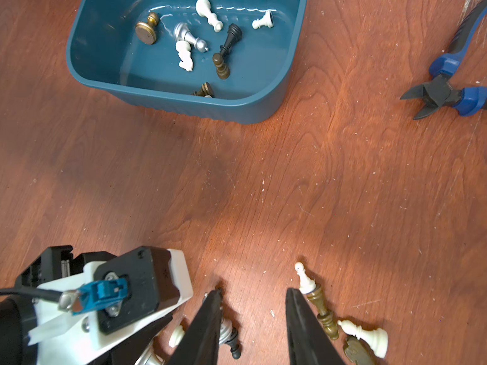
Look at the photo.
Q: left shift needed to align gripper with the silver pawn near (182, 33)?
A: Yes.
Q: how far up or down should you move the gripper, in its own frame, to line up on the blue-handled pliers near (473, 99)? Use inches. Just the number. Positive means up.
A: 2.7
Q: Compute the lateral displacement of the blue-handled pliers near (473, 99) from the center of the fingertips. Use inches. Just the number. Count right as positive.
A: 7.3
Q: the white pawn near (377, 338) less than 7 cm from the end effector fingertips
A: No.
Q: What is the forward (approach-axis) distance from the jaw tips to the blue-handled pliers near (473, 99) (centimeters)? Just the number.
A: 13.1
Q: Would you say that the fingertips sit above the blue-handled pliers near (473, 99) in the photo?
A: No.
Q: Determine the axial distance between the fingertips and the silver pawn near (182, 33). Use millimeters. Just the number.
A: 243
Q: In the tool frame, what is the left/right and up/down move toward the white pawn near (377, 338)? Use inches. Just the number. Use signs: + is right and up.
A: (3.9, -3.9)
